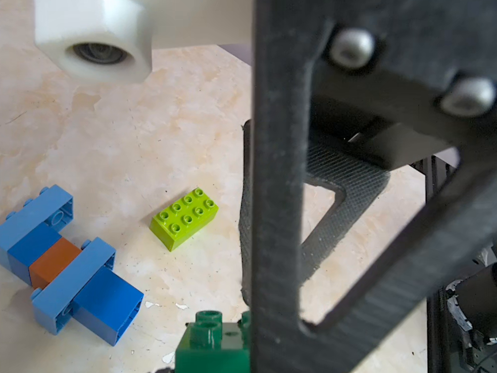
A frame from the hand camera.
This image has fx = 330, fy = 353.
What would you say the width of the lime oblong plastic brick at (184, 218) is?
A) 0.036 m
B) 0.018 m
A)
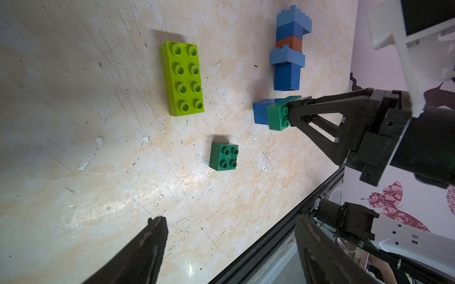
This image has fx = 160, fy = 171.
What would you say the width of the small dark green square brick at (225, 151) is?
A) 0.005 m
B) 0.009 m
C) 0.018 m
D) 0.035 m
D)
